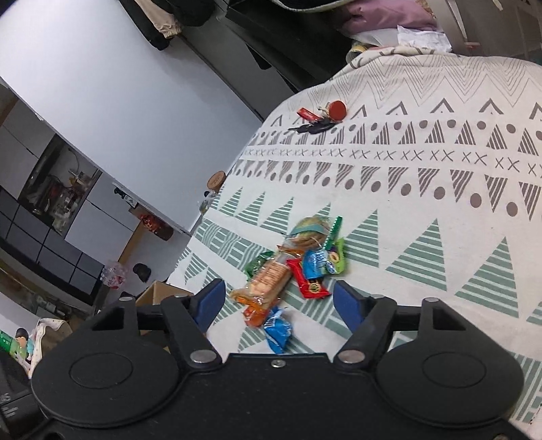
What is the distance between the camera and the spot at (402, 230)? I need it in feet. 0.9 feet.
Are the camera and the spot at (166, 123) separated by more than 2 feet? Yes.
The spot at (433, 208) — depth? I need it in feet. 0.8 feet.
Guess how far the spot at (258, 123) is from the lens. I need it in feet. 5.7 feet.
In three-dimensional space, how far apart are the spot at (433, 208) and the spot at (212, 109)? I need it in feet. 5.1 feet.
